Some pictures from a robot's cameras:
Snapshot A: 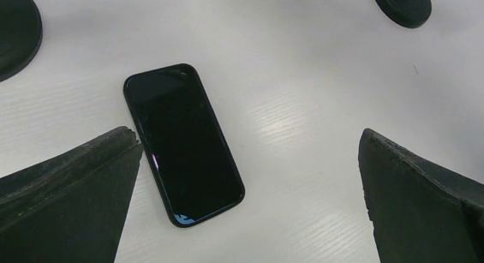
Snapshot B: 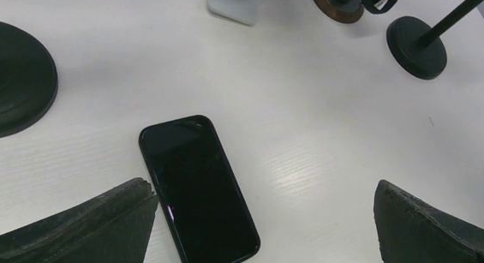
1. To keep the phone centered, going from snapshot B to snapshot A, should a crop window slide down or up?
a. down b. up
b.
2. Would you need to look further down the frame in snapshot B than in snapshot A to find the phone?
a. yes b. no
a.
